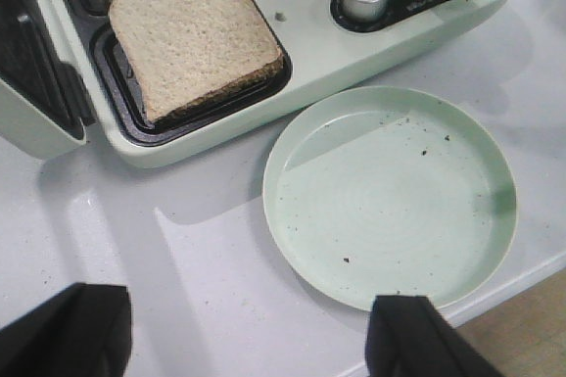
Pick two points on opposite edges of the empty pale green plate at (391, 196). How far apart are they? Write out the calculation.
True size ≈ 18.3 cm
Edges: (263, 202), (515, 193)
Apparent size = √((515 − 263)² + (202 − 193)²) = 252 px
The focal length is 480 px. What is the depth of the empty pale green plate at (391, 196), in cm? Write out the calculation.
Distance = focal length × true size / apparent size = 480 × 18.3 / 252 = 34.9 cm
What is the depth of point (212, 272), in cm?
36.4
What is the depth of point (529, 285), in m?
0.35
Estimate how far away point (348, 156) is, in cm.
38.7
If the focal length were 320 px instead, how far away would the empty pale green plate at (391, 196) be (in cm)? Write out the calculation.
Distance = focal length × true size / apparent size = 320 × 18.3 / 252 = 23.2 cm
